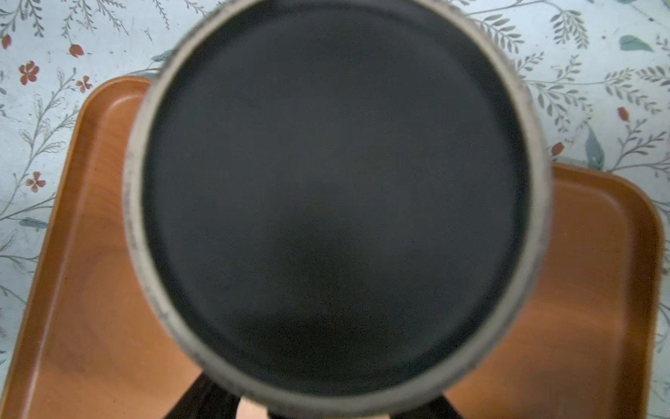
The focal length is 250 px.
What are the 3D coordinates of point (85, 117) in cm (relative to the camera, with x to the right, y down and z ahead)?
(-17.2, -6.0, 15.9)

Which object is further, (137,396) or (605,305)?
(605,305)

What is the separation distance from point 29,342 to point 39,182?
0.341 feet

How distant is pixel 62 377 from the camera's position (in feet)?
0.504

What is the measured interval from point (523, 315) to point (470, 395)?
5.9cm

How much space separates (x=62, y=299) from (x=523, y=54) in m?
0.359

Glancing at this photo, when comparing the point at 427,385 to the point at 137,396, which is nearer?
the point at 427,385

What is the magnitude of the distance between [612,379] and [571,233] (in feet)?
0.281

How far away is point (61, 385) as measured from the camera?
15.3 centimetres

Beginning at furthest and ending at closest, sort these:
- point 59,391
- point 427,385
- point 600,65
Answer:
point 600,65 > point 59,391 > point 427,385

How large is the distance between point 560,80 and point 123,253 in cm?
32.4

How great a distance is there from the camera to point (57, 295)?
6.19 inches

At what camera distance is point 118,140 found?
0.168 metres

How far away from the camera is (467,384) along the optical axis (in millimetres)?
167

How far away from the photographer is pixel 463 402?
166 mm

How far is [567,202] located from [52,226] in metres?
0.342

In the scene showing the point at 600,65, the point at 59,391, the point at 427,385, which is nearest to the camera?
the point at 427,385

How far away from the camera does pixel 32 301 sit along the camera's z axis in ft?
0.484

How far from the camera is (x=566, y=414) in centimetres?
16.9

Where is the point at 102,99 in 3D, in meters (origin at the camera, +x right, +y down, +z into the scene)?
(-0.164, -0.073, 0.163)

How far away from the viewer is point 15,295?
159 millimetres

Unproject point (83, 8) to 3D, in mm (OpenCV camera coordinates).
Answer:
(-194, -145, 177)

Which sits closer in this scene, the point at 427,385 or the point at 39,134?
the point at 427,385
